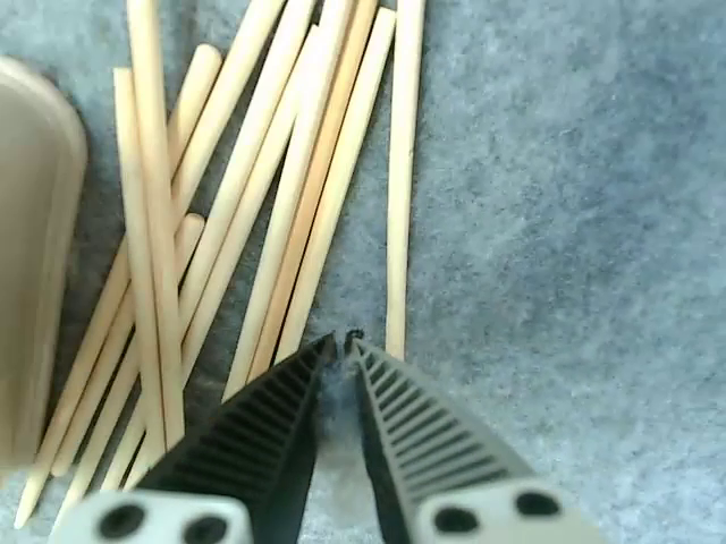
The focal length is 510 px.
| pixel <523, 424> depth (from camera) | 17.7 centimetres |
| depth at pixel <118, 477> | 17.8 centimetres |
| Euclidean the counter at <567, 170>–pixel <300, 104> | 7.0 centimetres |
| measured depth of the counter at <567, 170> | 13.2 centimetres |
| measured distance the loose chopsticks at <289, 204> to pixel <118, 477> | 12.0 centimetres |
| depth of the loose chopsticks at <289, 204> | 12.9 centimetres |
